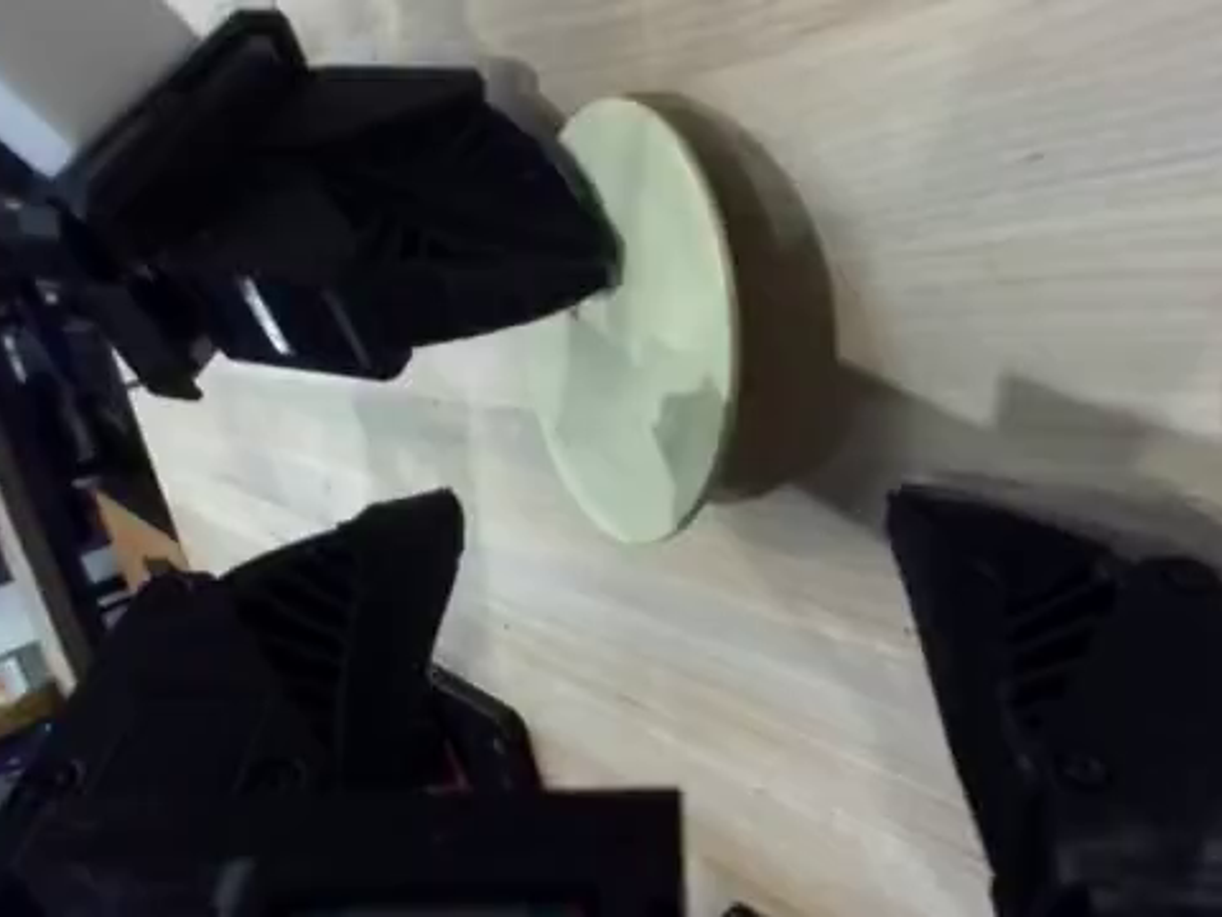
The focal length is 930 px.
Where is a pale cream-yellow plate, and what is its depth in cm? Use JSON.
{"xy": [632, 357], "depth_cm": 24.8}
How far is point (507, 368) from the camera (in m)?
0.33
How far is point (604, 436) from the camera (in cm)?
26.3
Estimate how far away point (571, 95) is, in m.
0.26
